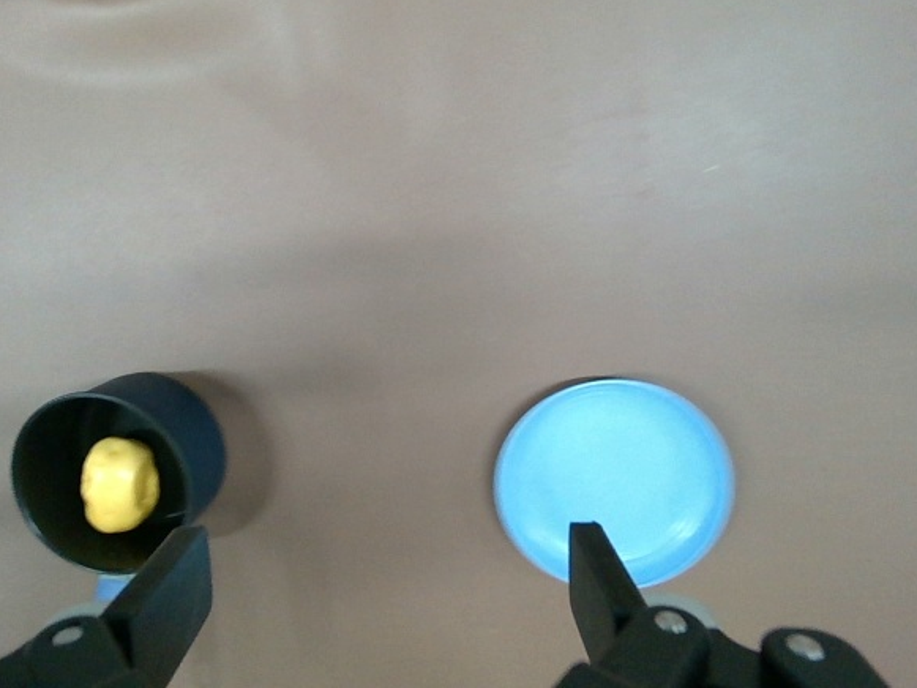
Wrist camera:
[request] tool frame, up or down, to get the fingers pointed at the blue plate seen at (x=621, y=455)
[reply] Down.
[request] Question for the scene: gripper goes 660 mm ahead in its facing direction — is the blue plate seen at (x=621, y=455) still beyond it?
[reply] No.
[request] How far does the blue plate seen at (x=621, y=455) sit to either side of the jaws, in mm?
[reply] Right 185 mm.
